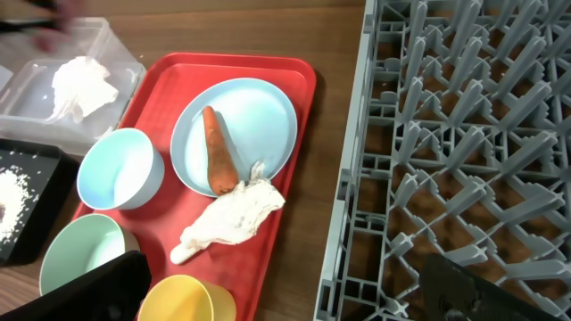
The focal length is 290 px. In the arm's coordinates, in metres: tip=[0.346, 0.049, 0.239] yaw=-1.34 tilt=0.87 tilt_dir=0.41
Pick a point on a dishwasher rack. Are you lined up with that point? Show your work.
Dishwasher rack: pixel (455, 172)
Spot straight below the gripper: (320, 279)
Gap right in the picture ≈ 0.148 m
Gap up in the picture ≈ 0.112 m
Picture right, in the arm's axes = (cos(yaw), sin(yaw)) = (cos(-1.34), sin(-1.34)) = (0.229, -0.973)
Picture up, in the arm's axes = (-sin(yaw), cos(yaw)) = (0.973, 0.229)
Move = gap right × picture right + gap up × picture up = 0.148 × (0.229, -0.973) + 0.112 × (0.973, 0.229) = (0.143, -0.118) m
Target = tip + move = (0.346, 0.049) + (0.143, -0.118) = (0.489, -0.069) m
Length of the move = √(0.143² + (-0.118)²) = 0.185 m
Lined up (within 0.02 m)? 0.185 ≥ 0.02, so no
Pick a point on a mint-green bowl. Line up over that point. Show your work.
Mint-green bowl: pixel (92, 241)
Spot straight below the gripper: (320, 279)
Gap right in the picture ≈ -0.310 m
Gap up in the picture ≈ 0.048 m
Picture right, in the arm's axes = (cos(yaw), sin(yaw)) = (cos(-1.34), sin(-1.34)) = (0.229, -0.973)
Picture up, in the arm's axes = (-sin(yaw), cos(yaw)) = (0.973, 0.229)
Move = gap right × picture right + gap up × picture up = -0.310 × (0.229, -0.973) + 0.048 × (0.973, 0.229) = (-0.024, 0.313) m
Target = tip + move = (0.346, 0.049) + (-0.024, 0.313) = (0.322, 0.362) m
Length of the move = √((-0.024)² + 0.313²) = 0.314 m
Lined up before moving (within 0.02 m)? 0.314 ≥ 0.02, so no
